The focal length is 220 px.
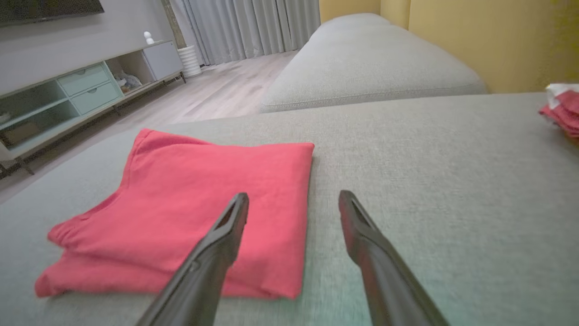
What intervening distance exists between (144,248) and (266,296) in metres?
0.096

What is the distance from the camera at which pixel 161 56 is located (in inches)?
94.31

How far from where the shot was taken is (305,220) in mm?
162

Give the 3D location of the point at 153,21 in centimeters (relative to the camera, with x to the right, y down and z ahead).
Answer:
(-165.6, -194.0, 262.7)

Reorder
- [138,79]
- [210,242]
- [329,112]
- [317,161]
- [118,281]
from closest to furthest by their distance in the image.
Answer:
[210,242] → [118,281] → [317,161] → [329,112] → [138,79]

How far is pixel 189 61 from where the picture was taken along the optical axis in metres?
2.917

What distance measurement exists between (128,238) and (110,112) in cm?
279.1

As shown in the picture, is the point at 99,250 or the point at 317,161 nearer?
the point at 99,250

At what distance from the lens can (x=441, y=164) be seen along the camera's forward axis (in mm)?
196

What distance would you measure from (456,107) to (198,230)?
33.5cm

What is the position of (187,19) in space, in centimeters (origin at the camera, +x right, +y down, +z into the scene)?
(-153.0, -243.0, 327.1)

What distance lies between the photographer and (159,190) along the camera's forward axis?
0.678ft

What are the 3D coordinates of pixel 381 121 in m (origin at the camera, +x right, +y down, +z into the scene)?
(0.116, -0.076, 0.281)

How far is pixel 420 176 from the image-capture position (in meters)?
0.189

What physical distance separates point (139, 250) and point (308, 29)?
367.2 cm

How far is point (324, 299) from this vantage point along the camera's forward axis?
5.24 inches

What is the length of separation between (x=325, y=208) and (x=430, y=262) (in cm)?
7.9

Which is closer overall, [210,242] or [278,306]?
[210,242]

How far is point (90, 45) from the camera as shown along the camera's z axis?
1.985 metres

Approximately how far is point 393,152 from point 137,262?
0.238 metres

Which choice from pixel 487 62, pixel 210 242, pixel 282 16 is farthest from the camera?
pixel 282 16

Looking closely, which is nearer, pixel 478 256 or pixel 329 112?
pixel 478 256

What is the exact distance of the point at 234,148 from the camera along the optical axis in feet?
0.757
